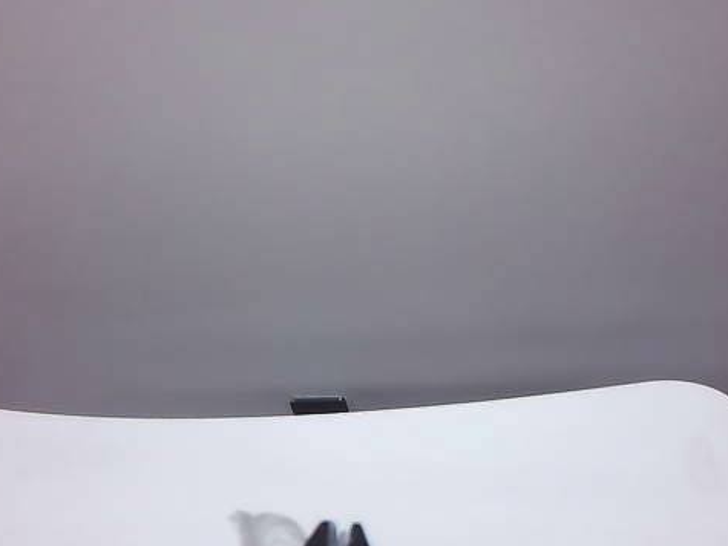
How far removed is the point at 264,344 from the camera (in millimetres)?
988

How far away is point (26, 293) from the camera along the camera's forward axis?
1.060m

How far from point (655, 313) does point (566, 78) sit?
291 mm

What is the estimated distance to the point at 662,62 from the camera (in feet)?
2.101

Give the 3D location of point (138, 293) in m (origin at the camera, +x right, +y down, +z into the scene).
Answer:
(-0.315, 0.029, 1.002)

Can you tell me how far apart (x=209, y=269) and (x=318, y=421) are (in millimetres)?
447

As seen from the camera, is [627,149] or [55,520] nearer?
[55,520]

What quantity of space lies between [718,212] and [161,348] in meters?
0.769

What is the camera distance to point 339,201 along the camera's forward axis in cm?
82.7

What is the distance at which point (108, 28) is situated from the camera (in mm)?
793

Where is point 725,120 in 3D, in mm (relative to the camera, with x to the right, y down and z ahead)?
(346, -146, 650)

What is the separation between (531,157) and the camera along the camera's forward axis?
2.387 ft

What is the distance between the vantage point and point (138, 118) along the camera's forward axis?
0.847 m

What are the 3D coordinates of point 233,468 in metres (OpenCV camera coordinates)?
(-0.096, 0.144, 0.524)

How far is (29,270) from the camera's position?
103.3cm

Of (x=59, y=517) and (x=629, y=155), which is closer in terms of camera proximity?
(x=59, y=517)

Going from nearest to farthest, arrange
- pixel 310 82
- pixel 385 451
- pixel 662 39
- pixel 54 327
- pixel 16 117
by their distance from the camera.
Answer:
pixel 385 451 → pixel 662 39 → pixel 310 82 → pixel 16 117 → pixel 54 327

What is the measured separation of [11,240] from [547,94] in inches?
29.92

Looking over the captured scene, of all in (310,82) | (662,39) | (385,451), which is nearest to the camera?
(385,451)

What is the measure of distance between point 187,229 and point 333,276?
0.654 ft

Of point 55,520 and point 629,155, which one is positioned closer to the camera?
point 55,520

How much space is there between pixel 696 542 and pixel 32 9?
831 mm

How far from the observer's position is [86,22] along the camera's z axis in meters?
0.797
